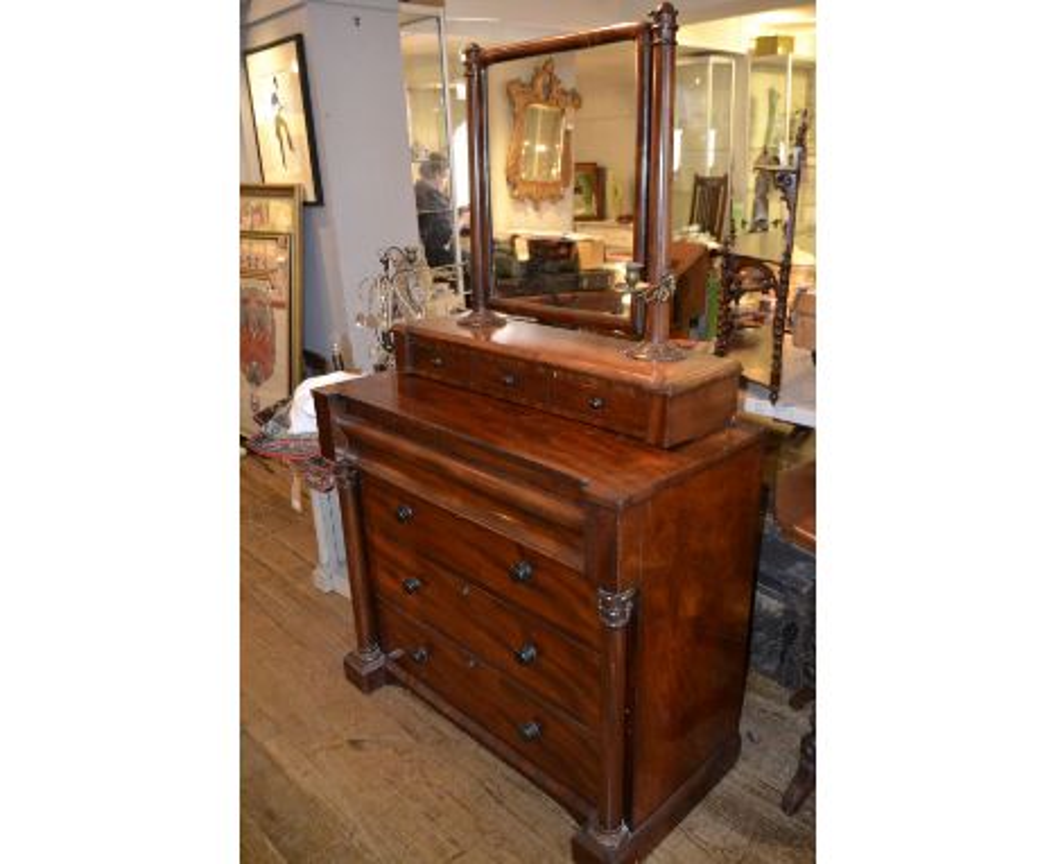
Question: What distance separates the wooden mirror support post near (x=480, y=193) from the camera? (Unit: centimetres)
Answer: About 273.1 cm.

